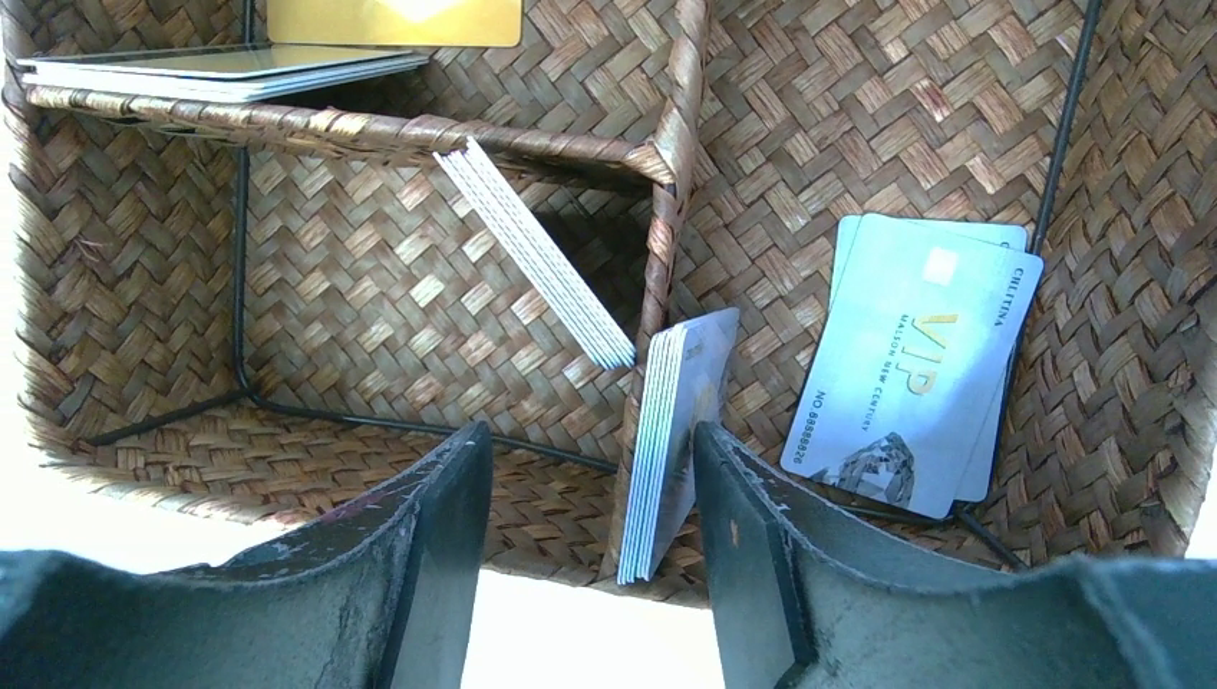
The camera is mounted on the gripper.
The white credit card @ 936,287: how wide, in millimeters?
51mm
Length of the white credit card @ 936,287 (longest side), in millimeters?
83mm
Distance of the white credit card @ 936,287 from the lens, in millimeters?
186mm
